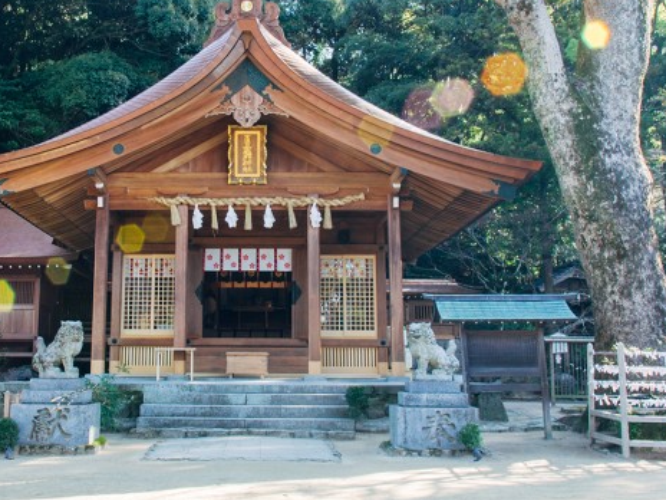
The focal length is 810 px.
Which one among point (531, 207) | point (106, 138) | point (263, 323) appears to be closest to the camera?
point (106, 138)

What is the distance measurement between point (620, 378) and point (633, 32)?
4.26 metres

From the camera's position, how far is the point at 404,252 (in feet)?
54.7

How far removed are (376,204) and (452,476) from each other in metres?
5.53

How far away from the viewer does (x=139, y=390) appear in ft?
34.7

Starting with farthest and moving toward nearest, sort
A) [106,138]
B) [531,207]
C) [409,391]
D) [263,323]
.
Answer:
[531,207] > [263,323] > [106,138] > [409,391]

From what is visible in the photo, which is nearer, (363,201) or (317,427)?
(317,427)

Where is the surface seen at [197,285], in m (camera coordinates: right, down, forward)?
(-2.32, 0.59, 13.62)

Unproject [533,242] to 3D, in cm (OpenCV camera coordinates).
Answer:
(517, -25, 2179)

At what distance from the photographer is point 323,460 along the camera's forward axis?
7.93 meters

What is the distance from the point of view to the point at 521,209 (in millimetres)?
21773

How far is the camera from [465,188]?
11.4 m

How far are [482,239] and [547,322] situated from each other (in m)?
11.3

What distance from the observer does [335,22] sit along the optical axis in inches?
1039

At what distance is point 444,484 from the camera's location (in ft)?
22.3

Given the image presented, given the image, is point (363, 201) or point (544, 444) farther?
point (363, 201)

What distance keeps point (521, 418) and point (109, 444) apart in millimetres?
6757

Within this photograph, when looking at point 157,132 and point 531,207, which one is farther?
point 531,207

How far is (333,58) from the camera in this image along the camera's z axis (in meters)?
25.8

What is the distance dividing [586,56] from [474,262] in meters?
13.4

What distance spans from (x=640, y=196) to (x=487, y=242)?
42.7 ft

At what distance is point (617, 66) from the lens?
997 cm

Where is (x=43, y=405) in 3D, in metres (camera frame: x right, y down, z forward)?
(-3.03, 1.63, 8.32)
